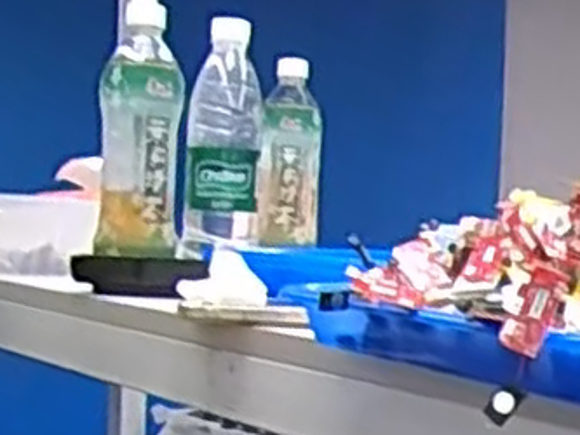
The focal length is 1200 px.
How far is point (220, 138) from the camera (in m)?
0.976
